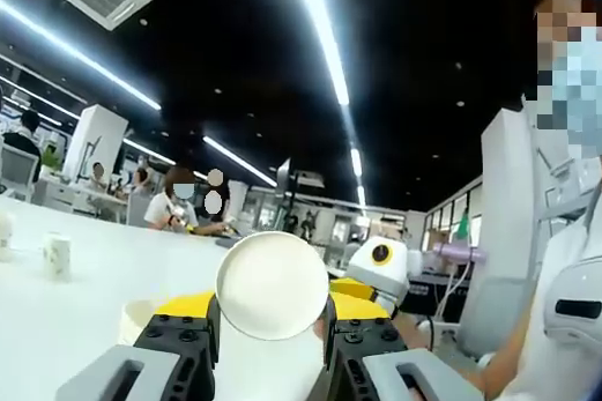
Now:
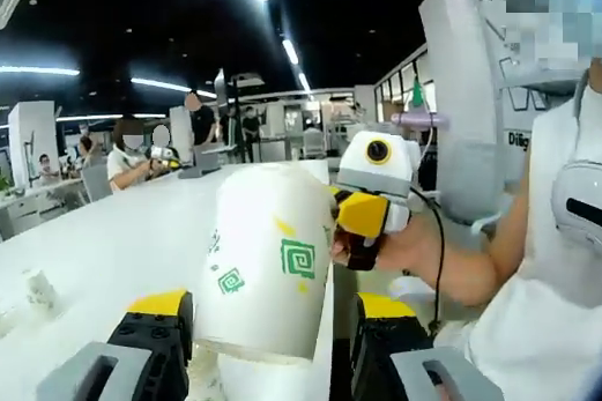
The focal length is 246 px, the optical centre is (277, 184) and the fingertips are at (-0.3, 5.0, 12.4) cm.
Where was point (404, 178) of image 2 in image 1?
[398, 280]
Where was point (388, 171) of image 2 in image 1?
[385, 272]
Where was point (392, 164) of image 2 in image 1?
[389, 266]
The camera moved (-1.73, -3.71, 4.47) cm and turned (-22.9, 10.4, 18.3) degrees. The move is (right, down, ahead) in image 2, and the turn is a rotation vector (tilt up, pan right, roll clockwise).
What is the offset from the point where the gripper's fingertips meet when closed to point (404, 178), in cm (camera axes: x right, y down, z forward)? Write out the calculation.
In image 1: (398, 280)
Lens distortion: too large to triangulate
Depth ≈ 21.8 cm
Right of the camera ≈ 12.5 cm
Down from the camera ≈ -0.6 cm
Offset = (right, down, depth) - fingertips = (12.5, -0.6, 21.8) - (-0.3, 5.0, 12.4) = (12.8, -5.6, 9.4) cm
If I closed now, would that point be between the fingertips? no
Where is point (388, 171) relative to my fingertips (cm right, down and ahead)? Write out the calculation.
In image 1: (385, 272)
Lens distortion: too large to triangulate
Depth ≈ 22.6 cm
Right of the camera ≈ 11.0 cm
Down from the camera ≈ -1.3 cm
Offset = (right, down, depth) - fingertips = (11.0, -1.3, 22.6) - (-0.3, 5.0, 12.4) = (11.3, -6.3, 10.2) cm
If I closed now, would that point be between the fingertips? no
